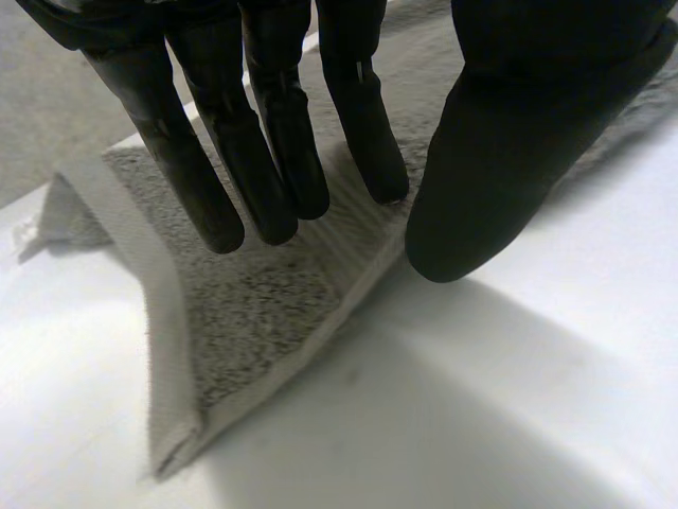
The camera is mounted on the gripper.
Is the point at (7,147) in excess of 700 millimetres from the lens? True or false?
false
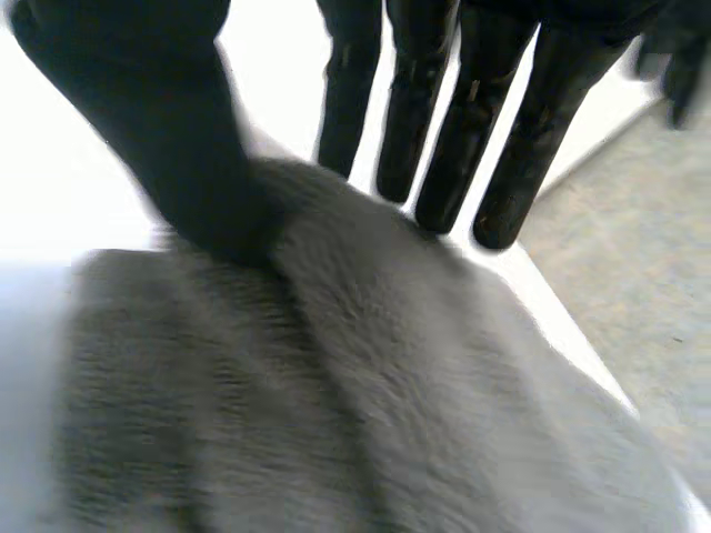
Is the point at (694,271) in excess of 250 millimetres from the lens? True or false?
true
